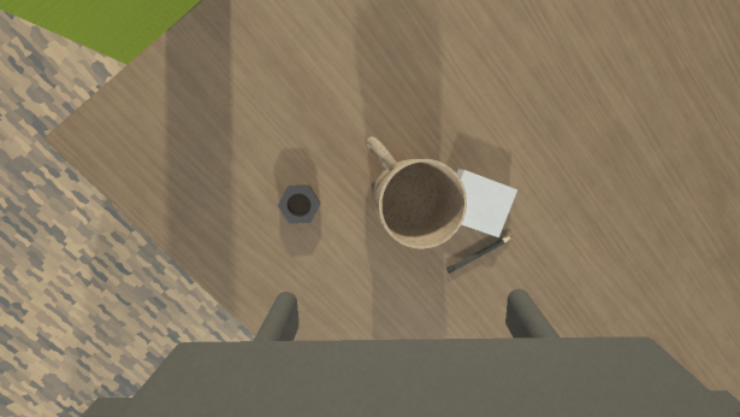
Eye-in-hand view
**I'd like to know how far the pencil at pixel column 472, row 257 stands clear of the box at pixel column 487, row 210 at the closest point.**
1.0 centimeters

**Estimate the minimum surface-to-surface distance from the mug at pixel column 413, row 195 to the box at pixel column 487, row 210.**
0.6 centimeters

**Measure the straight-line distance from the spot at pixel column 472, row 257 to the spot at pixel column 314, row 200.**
19.6 centimeters

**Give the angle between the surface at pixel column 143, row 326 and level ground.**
0 deg

